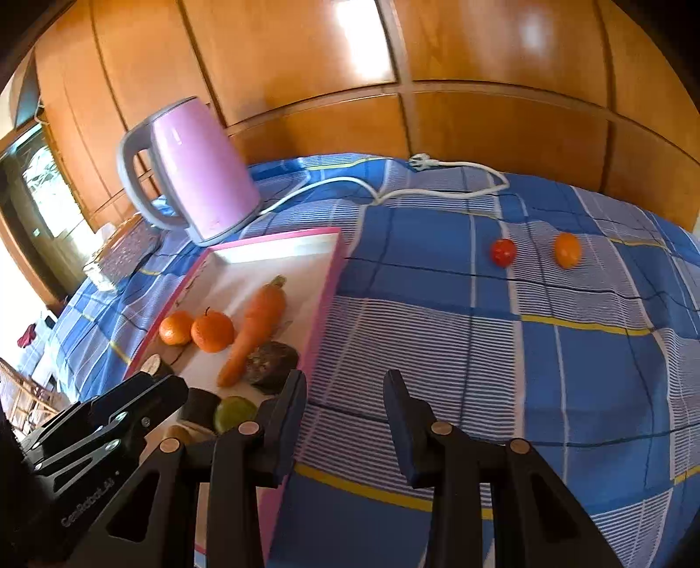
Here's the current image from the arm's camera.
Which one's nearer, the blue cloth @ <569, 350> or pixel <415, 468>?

pixel <415, 468>

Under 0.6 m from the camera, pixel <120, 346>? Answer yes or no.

yes

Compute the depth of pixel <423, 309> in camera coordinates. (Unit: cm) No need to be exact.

approx. 22 cm

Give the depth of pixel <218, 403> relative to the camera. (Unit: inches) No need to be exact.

approx. 6 in

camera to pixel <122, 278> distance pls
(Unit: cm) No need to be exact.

approx. 41 cm

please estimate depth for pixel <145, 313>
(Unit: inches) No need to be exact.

approx. 12 in

